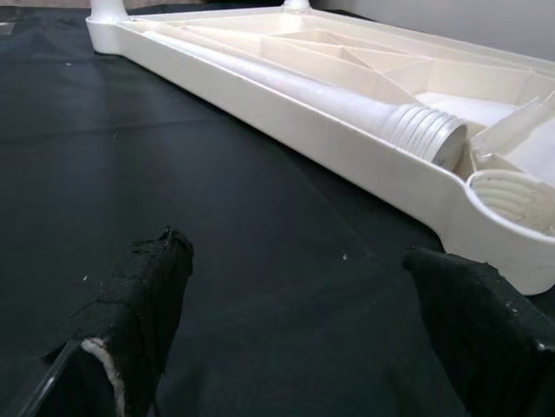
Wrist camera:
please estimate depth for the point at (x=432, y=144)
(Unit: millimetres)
214 millimetres.
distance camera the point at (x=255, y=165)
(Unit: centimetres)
26.9 centimetres.
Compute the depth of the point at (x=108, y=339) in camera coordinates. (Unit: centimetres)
5.8 centimetres.
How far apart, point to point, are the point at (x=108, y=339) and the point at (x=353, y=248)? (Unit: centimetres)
16.1 centimetres.
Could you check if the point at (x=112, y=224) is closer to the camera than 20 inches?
Yes.
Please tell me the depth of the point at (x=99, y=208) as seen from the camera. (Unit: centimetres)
22.0 centimetres.
